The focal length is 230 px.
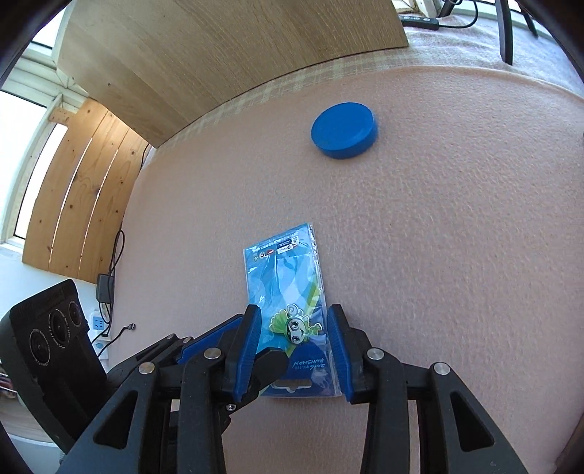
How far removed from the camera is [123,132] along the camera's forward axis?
40.7 cm

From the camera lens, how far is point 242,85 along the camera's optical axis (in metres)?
0.25

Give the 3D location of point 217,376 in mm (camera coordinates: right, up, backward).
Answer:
(-26, -43, -66)

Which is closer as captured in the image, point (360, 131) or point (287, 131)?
point (360, 131)

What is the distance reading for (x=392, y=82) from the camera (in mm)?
137

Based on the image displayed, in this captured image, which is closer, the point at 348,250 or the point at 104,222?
the point at 348,250

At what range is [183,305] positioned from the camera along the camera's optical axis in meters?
0.21

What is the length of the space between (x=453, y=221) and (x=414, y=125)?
0.07 meters

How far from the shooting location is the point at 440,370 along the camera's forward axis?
6.1 cm

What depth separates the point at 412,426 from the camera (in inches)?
3.30

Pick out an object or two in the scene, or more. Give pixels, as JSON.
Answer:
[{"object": "wooden slat panel", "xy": [77, 190]}]

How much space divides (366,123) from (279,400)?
199mm

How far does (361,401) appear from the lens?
0.206ft

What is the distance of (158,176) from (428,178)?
1.400ft

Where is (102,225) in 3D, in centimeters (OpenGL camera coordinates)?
(-47.0, 6.8, -40.7)

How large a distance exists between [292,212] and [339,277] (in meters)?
0.06

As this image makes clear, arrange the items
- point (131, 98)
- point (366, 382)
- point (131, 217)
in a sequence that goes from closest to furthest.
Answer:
point (366, 382)
point (131, 98)
point (131, 217)

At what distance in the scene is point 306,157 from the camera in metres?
0.17
